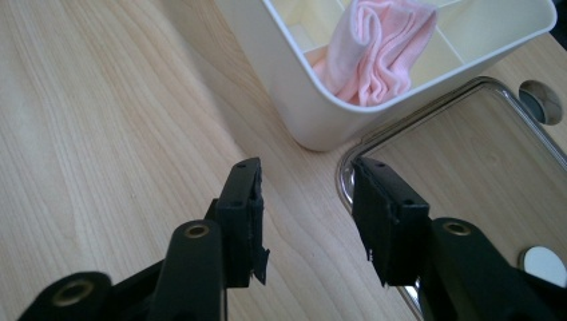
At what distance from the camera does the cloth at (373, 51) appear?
0.163m
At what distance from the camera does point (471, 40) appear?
0.249m
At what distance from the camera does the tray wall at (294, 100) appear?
0.174m
